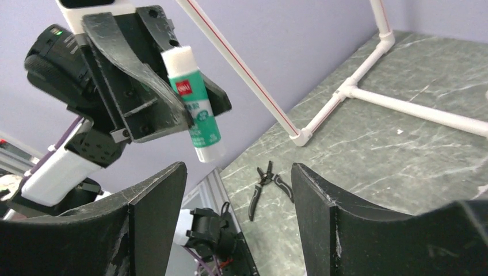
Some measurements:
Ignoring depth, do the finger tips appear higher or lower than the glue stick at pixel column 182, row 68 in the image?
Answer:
Lower.
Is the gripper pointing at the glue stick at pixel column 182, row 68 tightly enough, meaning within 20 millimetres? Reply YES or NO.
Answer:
NO.
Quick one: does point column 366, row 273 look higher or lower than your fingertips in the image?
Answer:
Lower.
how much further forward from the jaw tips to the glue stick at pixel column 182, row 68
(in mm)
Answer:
43 millimetres.
